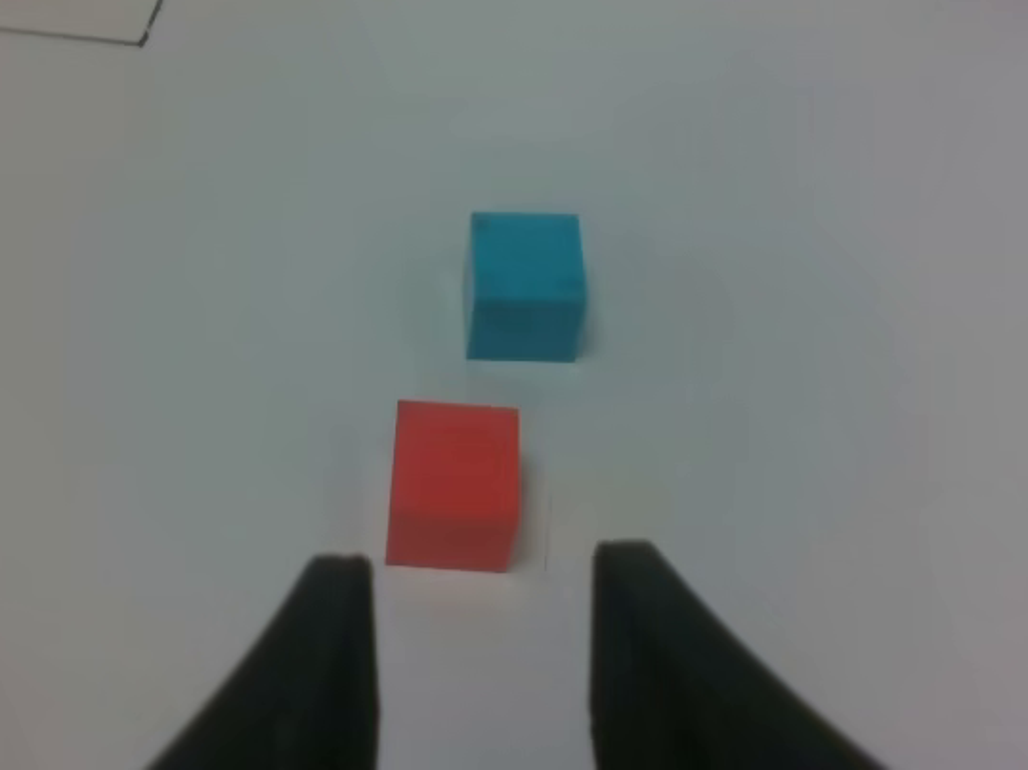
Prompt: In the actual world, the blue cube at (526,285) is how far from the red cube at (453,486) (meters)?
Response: 0.084 meters

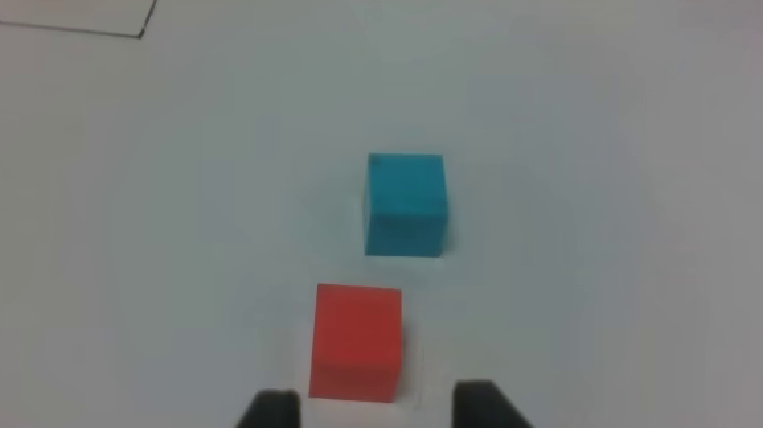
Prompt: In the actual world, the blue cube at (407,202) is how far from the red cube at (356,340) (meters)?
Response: 0.084 meters

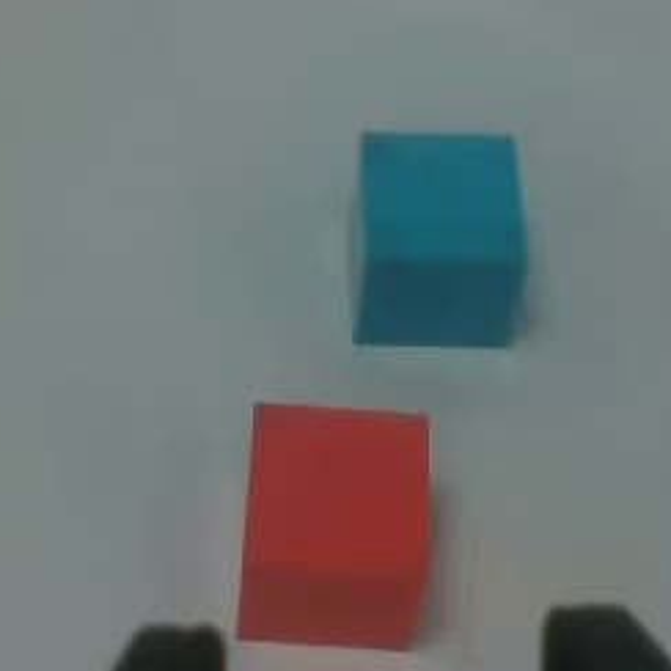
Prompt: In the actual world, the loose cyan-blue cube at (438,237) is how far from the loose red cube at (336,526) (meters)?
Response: 0.084 meters

